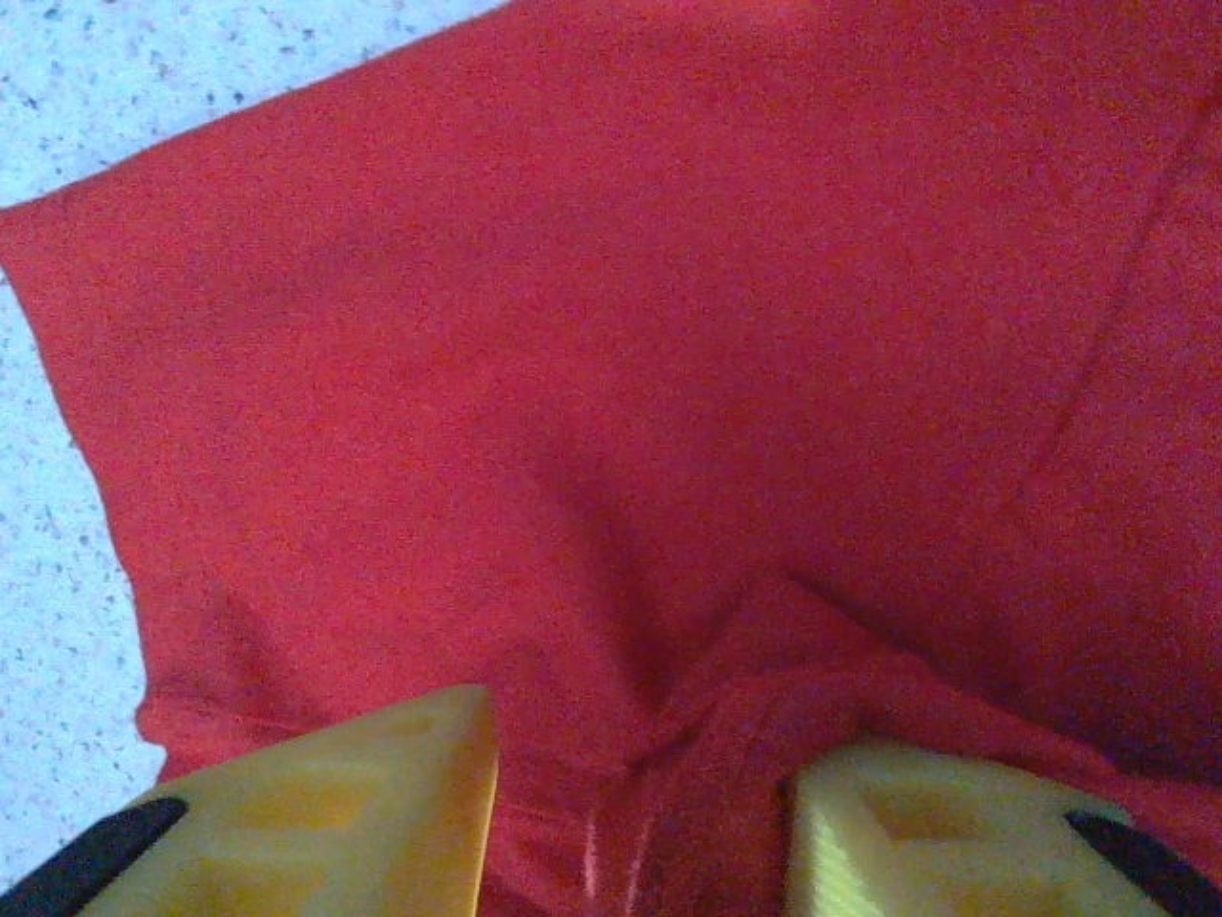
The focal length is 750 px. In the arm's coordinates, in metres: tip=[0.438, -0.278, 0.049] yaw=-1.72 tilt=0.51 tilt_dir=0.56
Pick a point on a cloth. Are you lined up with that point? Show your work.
Cloth: at (671, 344)
Going straight down, the gripper lands at: (683, 653)
Gap right in the picture: about -0.002 m
Gap up in the picture: about 0.049 m
Picture right, in the arm's axes = (cos(yaw), sin(yaw)) = (cos(-1.72), sin(-1.72)) = (-0.149, -0.989)
Picture up, in the arm's axes = (-sin(yaw), cos(yaw)) = (0.989, -0.149)
Move = gap right * picture right + gap up * picture up = -0.002 * (-0.149, -0.989) + 0.049 * (0.989, -0.149) = (0.049, -0.005) m
Goal = tip + move = (0.438, -0.278) + (0.049, -0.005) = (0.487, -0.283) m
Length of the move = sqrt(0.049^2 + (-0.005)^2) = 0.049 m
Lined up (within 0.02 m)? 0.049 >= 0.02, so no
